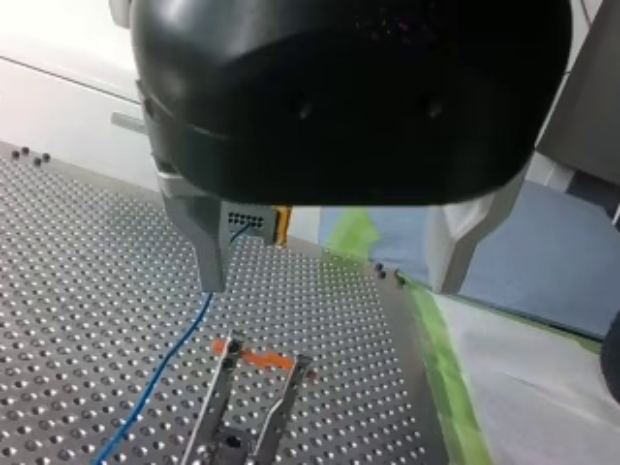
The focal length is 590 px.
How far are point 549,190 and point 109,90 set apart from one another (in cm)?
97.1

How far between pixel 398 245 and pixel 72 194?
50.2cm

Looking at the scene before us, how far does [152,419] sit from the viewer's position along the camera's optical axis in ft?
1.305

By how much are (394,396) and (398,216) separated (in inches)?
19.62

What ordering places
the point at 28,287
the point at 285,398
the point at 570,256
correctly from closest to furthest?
1. the point at 285,398
2. the point at 28,287
3. the point at 570,256

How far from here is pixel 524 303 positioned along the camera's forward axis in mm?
935

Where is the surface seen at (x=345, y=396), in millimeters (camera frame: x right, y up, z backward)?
(31, -143, -512)

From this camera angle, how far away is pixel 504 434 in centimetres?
55.1

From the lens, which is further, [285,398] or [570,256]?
[570,256]

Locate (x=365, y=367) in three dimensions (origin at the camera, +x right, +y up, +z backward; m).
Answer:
(0.054, -0.131, -0.571)

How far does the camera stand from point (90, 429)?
0.370 metres

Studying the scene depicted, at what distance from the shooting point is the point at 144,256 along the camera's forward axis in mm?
633

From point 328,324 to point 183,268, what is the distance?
17.0 cm

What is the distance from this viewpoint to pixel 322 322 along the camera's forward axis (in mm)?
630

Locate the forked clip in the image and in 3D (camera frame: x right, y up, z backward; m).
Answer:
[248,402], at (-0.048, -0.132, -0.454)

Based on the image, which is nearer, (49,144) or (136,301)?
(136,301)

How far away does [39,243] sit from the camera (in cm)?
58.0

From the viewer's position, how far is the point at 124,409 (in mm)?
399
